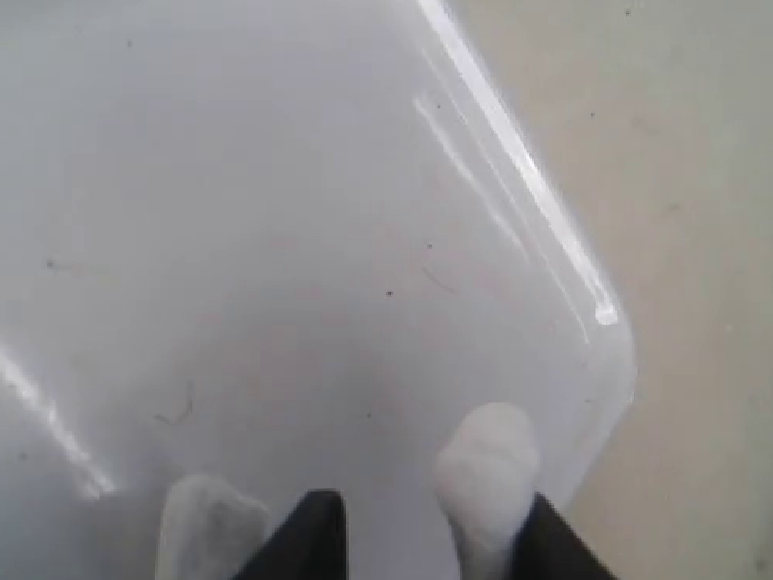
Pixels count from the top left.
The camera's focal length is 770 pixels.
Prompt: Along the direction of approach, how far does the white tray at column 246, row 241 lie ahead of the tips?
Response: around 7.6 cm

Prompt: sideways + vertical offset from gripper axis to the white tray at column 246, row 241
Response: 4.3 cm left and 3.0 cm up

